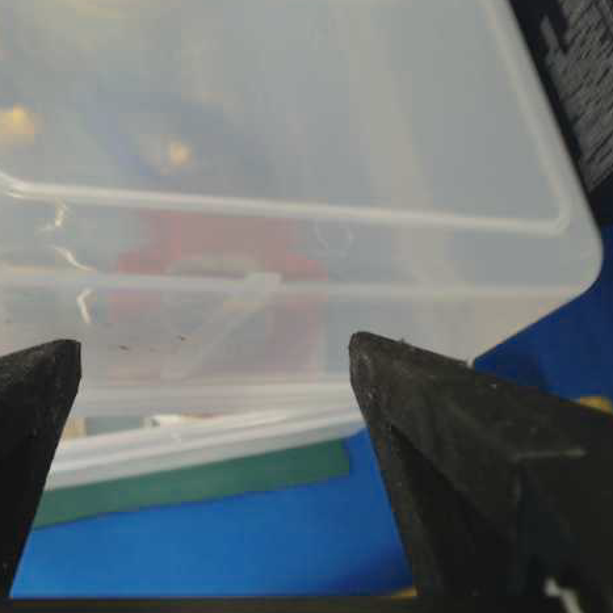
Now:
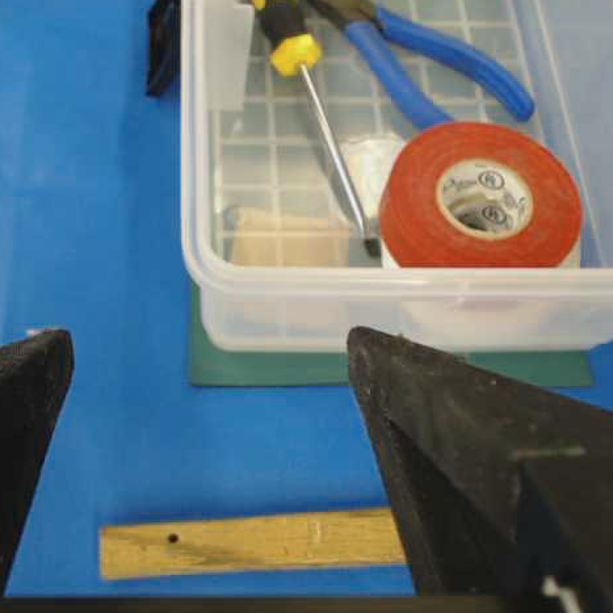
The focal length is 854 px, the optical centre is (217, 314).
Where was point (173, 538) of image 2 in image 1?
out of view
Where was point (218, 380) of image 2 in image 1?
out of view
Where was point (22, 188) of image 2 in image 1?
out of view
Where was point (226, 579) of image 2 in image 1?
out of view
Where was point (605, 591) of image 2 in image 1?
on the gripper
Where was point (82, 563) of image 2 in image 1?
out of view
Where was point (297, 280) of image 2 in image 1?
hidden
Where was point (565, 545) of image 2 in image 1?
on the gripper
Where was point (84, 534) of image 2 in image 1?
out of view
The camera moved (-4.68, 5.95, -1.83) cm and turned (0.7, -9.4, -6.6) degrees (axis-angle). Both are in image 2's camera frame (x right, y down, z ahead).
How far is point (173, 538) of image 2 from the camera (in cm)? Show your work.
In image 1: out of view, so can't triangulate
Depth by eye ≈ 31.0 cm
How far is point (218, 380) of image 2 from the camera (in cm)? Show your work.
In image 1: out of view, so can't triangulate
Depth by eye ≈ 34.4 cm
